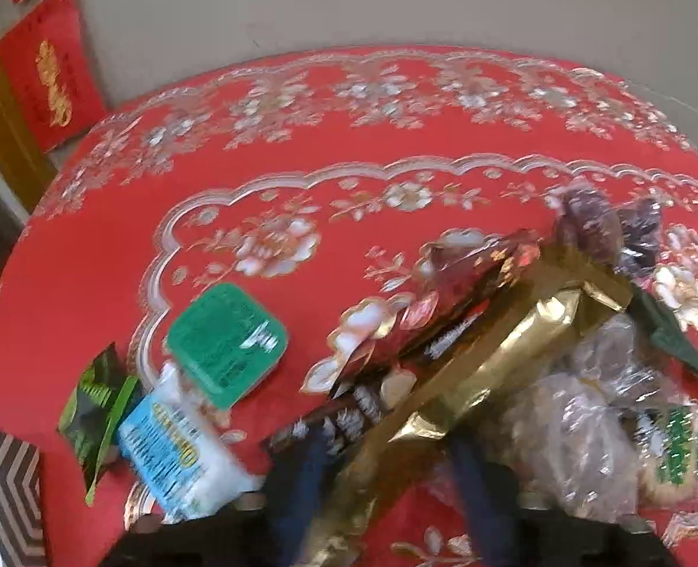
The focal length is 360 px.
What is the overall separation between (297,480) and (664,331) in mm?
148

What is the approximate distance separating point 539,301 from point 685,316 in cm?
16.0

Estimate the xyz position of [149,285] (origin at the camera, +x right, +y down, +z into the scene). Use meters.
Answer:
(-0.119, -0.003, 0.192)

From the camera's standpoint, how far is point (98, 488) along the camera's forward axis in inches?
4.87

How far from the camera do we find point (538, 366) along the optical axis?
107 mm

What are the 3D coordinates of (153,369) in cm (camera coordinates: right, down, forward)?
(-10.0, 3.9, 15.9)

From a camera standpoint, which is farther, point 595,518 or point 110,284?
point 110,284

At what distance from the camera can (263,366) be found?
0.14 meters

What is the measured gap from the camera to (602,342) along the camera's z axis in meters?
0.12

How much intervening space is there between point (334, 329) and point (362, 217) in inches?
2.95

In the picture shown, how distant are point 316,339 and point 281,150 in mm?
164

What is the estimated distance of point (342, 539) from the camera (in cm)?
9.1

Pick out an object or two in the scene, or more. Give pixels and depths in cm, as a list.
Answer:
- small green sachet (93,413): 11.8 cm
- blue-printed white packet (174,453): 11.1 cm
- green square tub (225,345): 14.3 cm
- green-labelled pastry (676,453): 9.2 cm
- red foil bar (461,289): 11.5 cm
- long gold foil packet (496,359): 10.1 cm

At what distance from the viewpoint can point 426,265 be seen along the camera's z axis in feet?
0.60

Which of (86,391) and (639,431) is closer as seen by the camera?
(639,431)

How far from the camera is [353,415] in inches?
4.45

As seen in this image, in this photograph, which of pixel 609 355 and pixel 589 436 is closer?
pixel 589 436

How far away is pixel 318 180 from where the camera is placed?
230 mm
